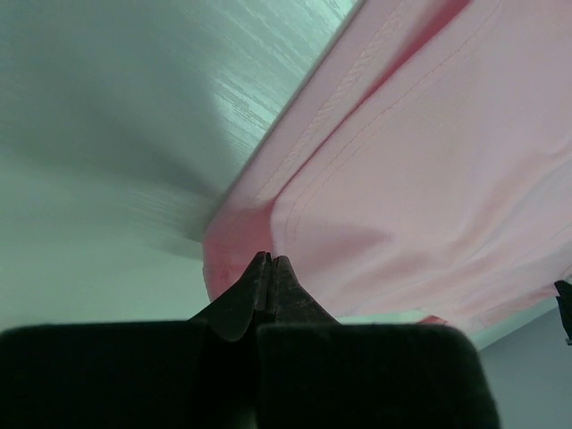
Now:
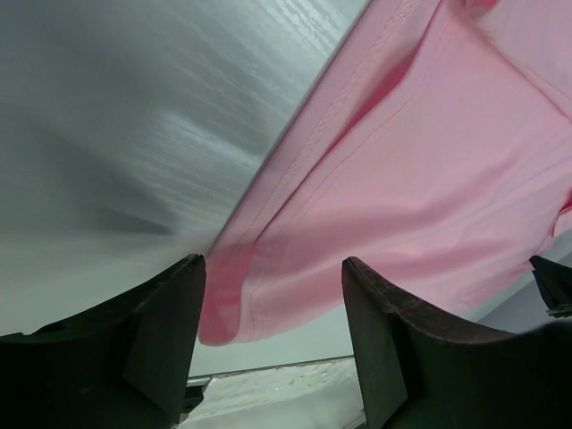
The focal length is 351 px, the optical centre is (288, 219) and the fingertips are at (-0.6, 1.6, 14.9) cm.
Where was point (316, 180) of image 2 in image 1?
[350, 132]
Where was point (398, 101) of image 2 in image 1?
[459, 36]
